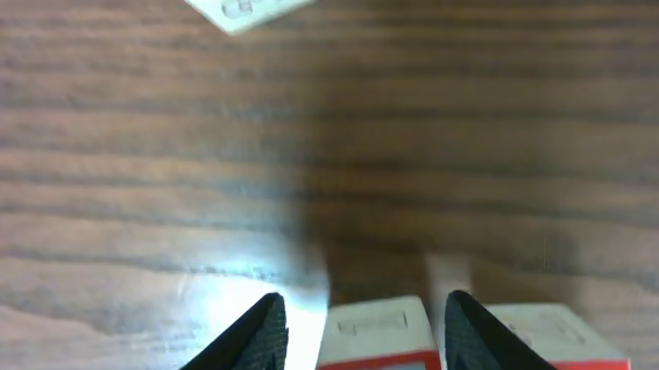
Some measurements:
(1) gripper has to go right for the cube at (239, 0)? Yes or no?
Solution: no
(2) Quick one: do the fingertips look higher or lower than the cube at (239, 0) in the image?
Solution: lower
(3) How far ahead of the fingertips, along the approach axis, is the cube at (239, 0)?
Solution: ~3.0 centimeters
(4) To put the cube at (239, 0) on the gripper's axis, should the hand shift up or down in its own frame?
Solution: up
